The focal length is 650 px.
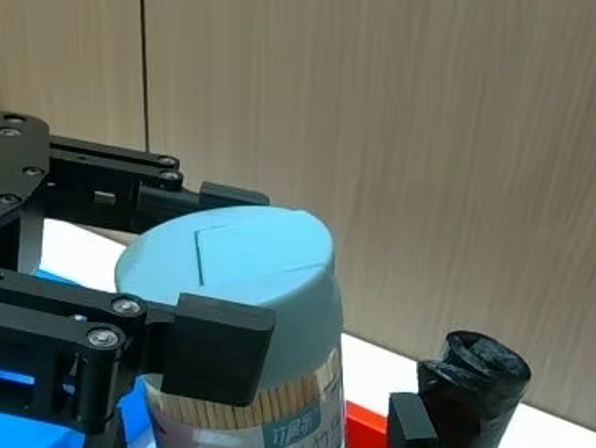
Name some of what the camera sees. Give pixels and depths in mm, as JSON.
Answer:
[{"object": "held swab jar", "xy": [253, 432], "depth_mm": 135}]

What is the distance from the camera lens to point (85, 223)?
17.5 cm

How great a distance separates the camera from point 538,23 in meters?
0.45

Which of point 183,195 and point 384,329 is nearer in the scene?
point 183,195

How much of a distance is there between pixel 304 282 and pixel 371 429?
0.33 meters

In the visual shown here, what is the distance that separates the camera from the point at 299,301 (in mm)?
127

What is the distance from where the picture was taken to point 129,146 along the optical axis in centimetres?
68.4

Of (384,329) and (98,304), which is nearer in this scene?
(98,304)

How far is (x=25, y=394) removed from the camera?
0.12 meters

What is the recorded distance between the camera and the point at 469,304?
0.56 m

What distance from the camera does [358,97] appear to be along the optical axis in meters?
0.54

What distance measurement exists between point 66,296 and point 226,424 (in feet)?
0.14

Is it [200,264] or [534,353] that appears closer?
[200,264]

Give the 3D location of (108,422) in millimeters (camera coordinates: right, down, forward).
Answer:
(-38, 40, 125)

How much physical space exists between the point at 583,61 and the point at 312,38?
205mm

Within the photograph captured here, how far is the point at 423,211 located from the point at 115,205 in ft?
1.32

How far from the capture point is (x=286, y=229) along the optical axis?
0.484ft

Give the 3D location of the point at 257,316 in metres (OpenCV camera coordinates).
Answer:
(-0.007, 0.015, 0.107)
